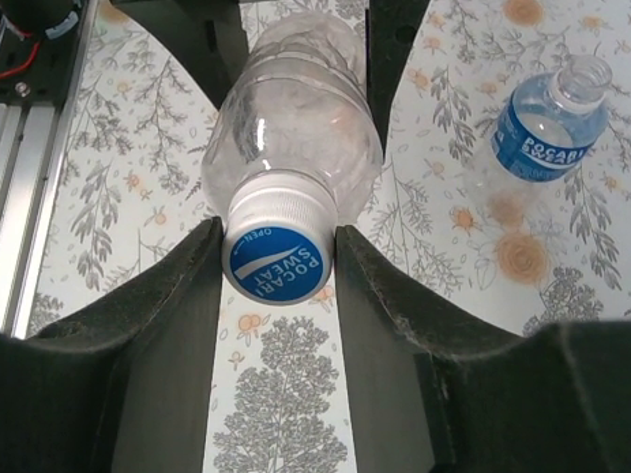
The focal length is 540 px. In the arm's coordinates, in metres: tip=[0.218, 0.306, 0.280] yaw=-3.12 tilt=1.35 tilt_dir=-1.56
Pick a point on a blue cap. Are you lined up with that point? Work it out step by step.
Blue cap: at (277, 231)
Where the gripper would land if it went straight down: (278, 235)
Error right in the image ≈ 0.000 m
Error up in the image ≈ -0.004 m
Image right, in the arm's axes = (cos(yaw), sin(yaw)) = (cos(-3.12), sin(-3.12)) = (-1.000, -0.022)
Image up, in the arm's axes = (-sin(yaw), cos(yaw)) = (0.022, -1.000)
Move = error right × image right + error up × image up = 0.000 × (-1.000, -0.022) + (-0.004) × (0.022, -1.000) = (0.000, 0.004) m
New position = tip + move = (0.218, 0.306) + (0.000, 0.004) = (0.218, 0.310) m
Distance to move = √(0.000² + 0.004²) = 0.004 m
Lined up (within 0.02 m)? 0.004 < 0.02, so yes
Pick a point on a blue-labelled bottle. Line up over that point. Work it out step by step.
Blue-labelled bottle: at (548, 149)
Where the gripper would land if it went straight down: (278, 235)
Error right in the image ≈ 0.175 m
Error up in the image ≈ 0.116 m
Image right, in the arm's axes = (cos(yaw), sin(yaw)) = (cos(-3.12), sin(-3.12)) = (-1.000, -0.022)
Image up, in the arm's axes = (-sin(yaw), cos(yaw)) = (0.022, -1.000)
Move = error right × image right + error up × image up = 0.175 × (-1.000, -0.022) + 0.116 × (0.022, -1.000) = (-0.172, -0.120) m
New position = tip + move = (0.218, 0.306) + (-0.172, -0.120) = (0.046, 0.186) m
Distance to move = √((-0.172)² + (-0.120)²) = 0.210 m
Lined up to begin with (within 0.02 m)? 0.210 ≥ 0.02, so no
